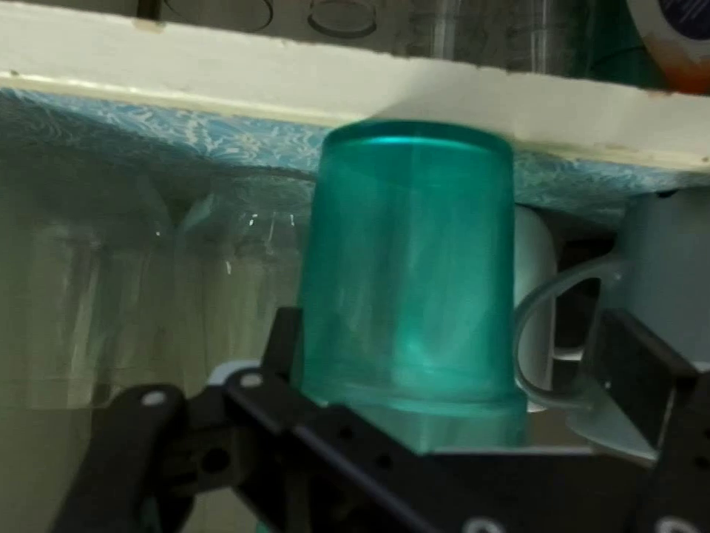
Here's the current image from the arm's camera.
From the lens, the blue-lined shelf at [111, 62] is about 15.5 centimetres away.
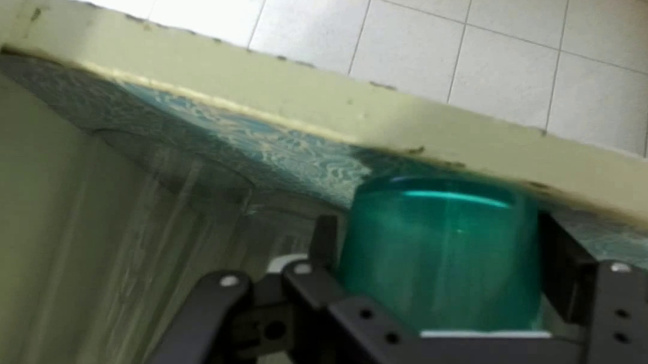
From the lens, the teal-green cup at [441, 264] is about 11.8 centimetres away.
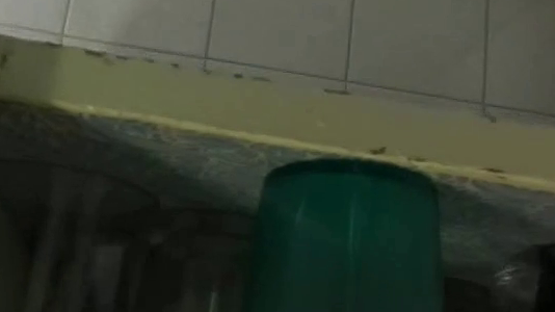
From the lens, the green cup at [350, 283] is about 25.2 centimetres away.
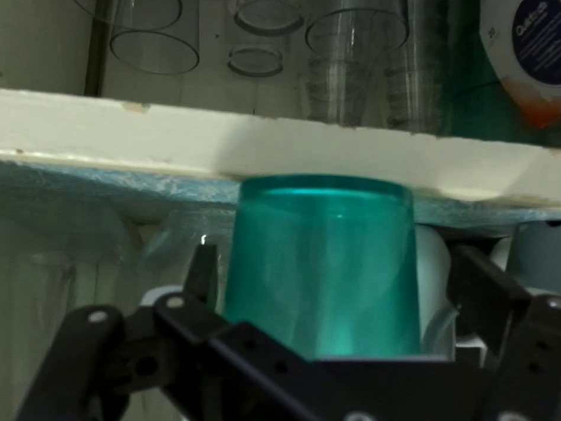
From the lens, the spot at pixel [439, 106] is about 46.0 centimetres away.
